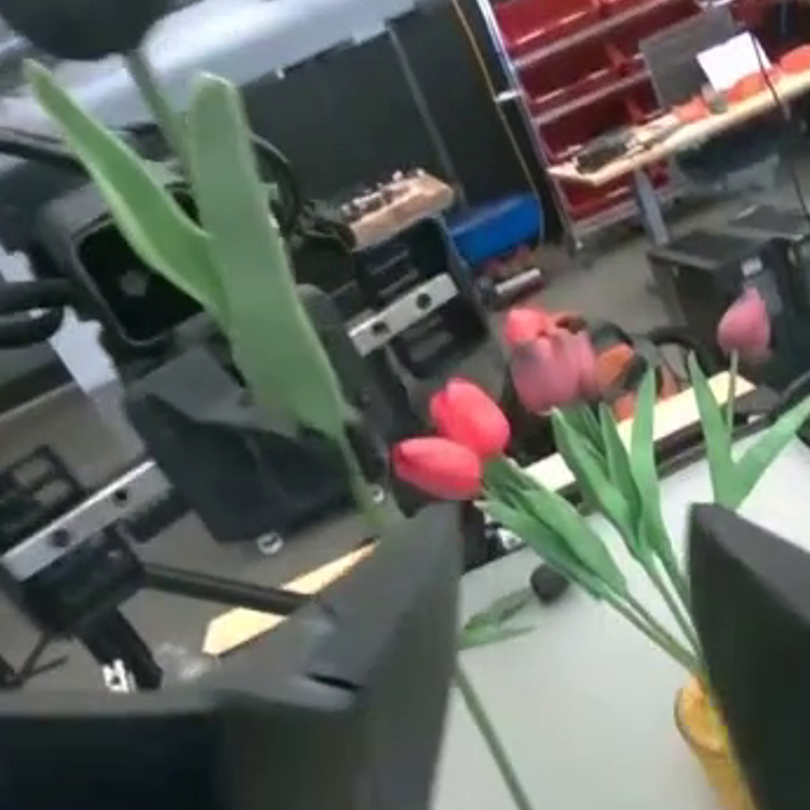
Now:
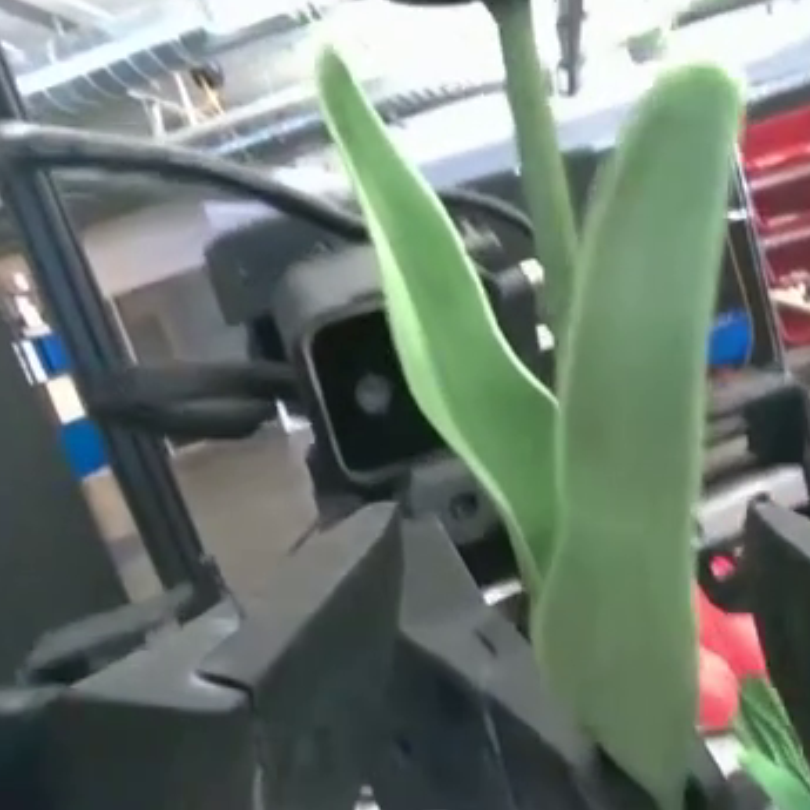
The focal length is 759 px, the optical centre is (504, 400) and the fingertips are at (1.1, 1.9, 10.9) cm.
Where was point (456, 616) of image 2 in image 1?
[225, 399]
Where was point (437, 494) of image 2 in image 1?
[196, 336]
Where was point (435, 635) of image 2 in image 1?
[217, 411]
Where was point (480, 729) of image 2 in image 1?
[249, 448]
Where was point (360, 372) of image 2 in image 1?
[120, 270]
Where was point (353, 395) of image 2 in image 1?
[119, 286]
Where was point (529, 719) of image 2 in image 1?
[268, 427]
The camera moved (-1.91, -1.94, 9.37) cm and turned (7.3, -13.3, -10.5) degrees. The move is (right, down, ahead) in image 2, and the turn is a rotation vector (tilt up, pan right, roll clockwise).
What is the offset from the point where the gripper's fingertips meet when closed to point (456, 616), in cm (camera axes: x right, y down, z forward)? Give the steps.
In image 1: (225, 399)
Lens distortion: small
With the camera's turn undone = (225, 399) rotated by (-7.3, 13.3, 10.5) degrees = (407, 461)
Shift in y = 461 − 616 = -155 px
Pixels from centre = 461 − 400 = 61 px
Depth = (focal length × move down − pixels from centre × move ahead) / shift = (759 × (-1.94) − 61 × 9.37) / (-155) = (-1472.46 − 571.57) / (-155) = -2044.03 / (-155) = 13.2 cm
Right of the camera = (x − centre x) × depth / focal length = (456 − 504) × 13.2 / 759 = -0.8 cm
Down from the camera = (y − centre y) × depth / focal length = (616 − 400) × 13.2 / 759 = 3.8 cm
From the fingertips = (right, down, depth) − fingertips = (-0.8, 3.8, 13.2) − (1.1, 1.9, 10.9) = (-1.9, 1.9, 2.3) cm
Is that point where the fingertips would close? no
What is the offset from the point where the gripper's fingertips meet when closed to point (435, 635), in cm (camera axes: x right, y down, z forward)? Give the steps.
In image 1: (217, 411)
Lens distortion: small
With the camera's turn undone = (217, 411) rotated by (-7.3, 13.3, 10.5) degrees = (397, 470)
Shift in y = 470 − 635 = -165 px
Pixels from centre = 470 − 400 = 70 px
Depth = (focal length × move down − pixels from centre × move ahead) / shift = (759 × (-1.94) − 70 × 9.37) / (-165) = (-1472.46 − 655.9) / (-165) = -2128.36 / (-165) = 12.9 cm
Right of the camera = (x − centre x) × depth / focal length = (435 − 504) × 12.9 / 759 = -1.2 cm
Down from the camera = (y − centre y) × depth / focal length = (635 − 400) × 12.9 / 759 = 4.0 cm
From the fingertips = (right, down, depth) − fingertips = (-1.2, 4.0, 12.9) − (1.1, 1.9, 10.9) = (-2.3, 2.1, 2.0) cm
Is that point where the fingertips would close? no
